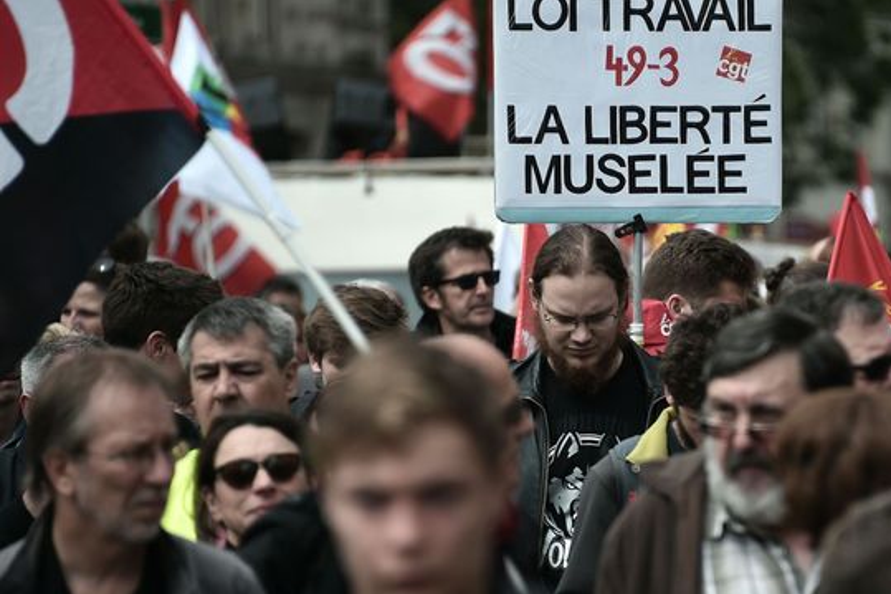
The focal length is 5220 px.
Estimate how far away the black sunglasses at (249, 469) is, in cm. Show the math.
Edges: (217, 478), (303, 463)
Actual span ≈ 20.9 cm
Apparent span = √((303 - 217)² + (478 - 463)²) = 87 px
Depth = focal length · actual span / apparent span = 5220 · 20.9 / 87 = 1254.0 cm
